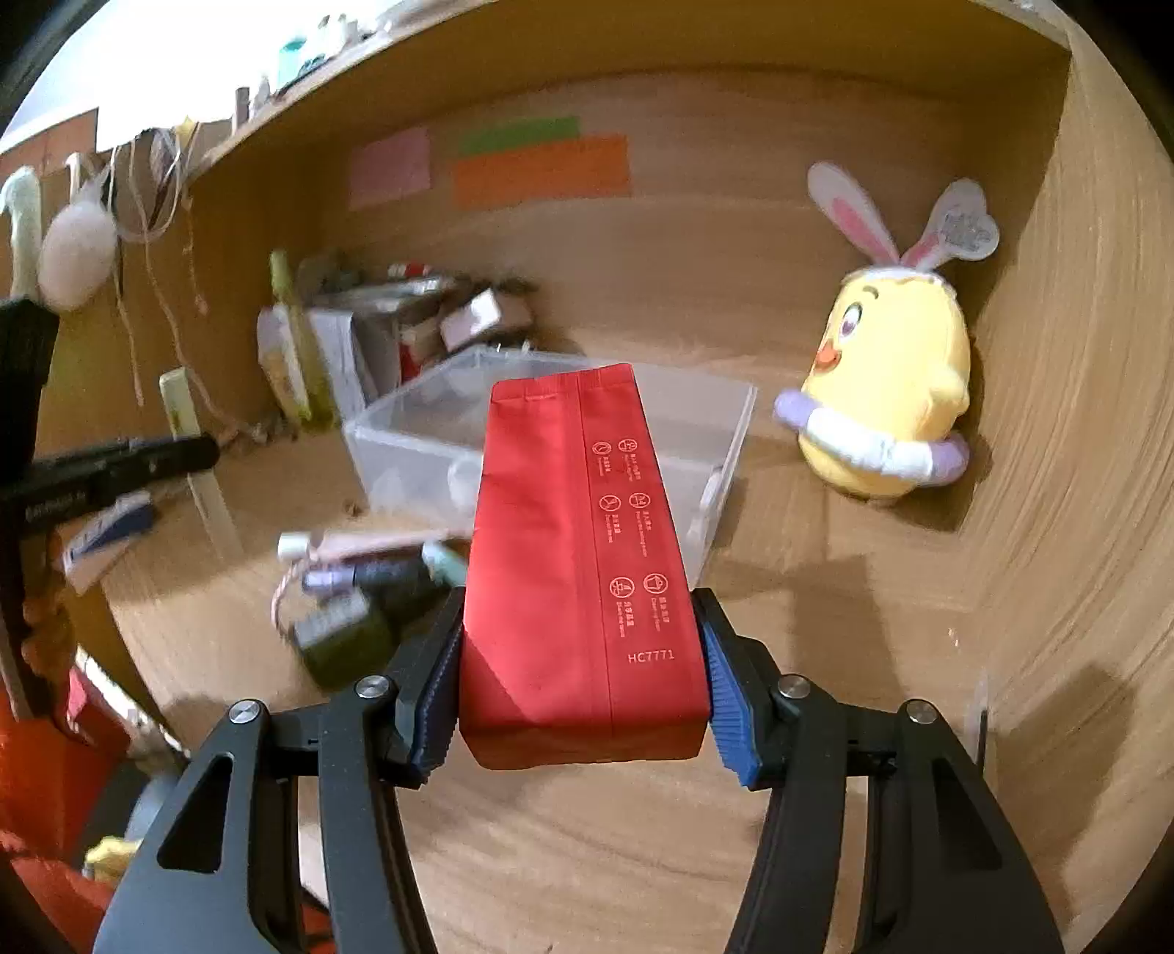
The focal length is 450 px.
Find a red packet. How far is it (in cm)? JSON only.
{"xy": [580, 657], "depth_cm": 9.3}
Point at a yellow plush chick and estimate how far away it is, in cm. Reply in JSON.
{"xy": [890, 365], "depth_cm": 23.4}
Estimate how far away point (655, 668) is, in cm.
9.0
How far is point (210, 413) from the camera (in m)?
0.435
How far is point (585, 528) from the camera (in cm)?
11.6
